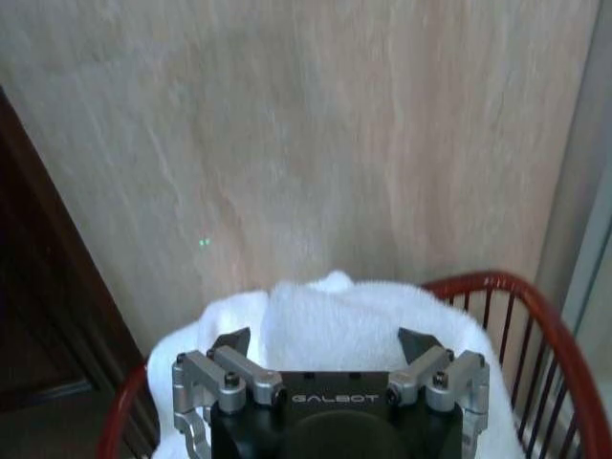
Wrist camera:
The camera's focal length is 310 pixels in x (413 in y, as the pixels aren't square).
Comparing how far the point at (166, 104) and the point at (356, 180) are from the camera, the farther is the point at (356, 180).
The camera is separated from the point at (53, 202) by 288 mm.
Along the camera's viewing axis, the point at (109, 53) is 255 mm out.
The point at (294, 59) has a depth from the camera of 273 mm.
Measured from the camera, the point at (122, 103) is 272 mm away.
